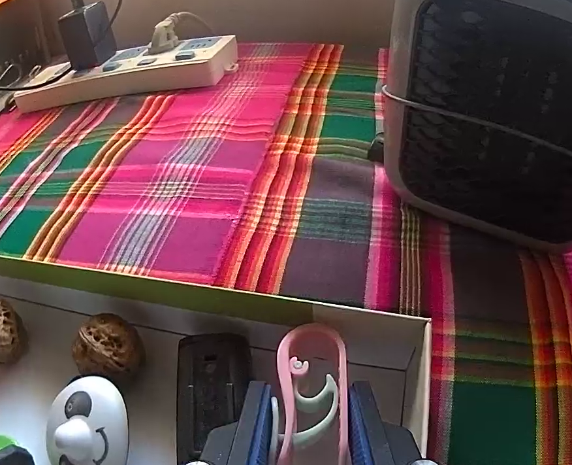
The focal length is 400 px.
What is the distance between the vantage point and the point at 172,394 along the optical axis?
0.14m

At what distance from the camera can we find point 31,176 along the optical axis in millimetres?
271

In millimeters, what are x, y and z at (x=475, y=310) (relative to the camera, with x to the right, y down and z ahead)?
(81, 32, 157)

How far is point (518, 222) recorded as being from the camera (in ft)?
0.53

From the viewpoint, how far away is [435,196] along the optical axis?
7.04 inches

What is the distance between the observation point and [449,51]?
0.14 metres

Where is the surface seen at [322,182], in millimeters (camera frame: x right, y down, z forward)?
(20, -28, 222)

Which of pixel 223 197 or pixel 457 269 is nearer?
pixel 457 269

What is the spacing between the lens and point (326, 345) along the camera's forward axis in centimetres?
12.5

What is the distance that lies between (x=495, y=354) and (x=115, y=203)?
0.708ft

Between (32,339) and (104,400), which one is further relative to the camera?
(32,339)

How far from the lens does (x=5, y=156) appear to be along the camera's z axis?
1.012 feet

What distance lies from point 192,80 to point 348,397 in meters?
0.31

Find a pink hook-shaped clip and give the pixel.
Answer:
(313, 397)

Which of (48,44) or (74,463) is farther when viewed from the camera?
(48,44)

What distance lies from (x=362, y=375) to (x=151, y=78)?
31.5 centimetres

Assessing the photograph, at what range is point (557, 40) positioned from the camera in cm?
11.1

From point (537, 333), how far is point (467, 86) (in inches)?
4.25
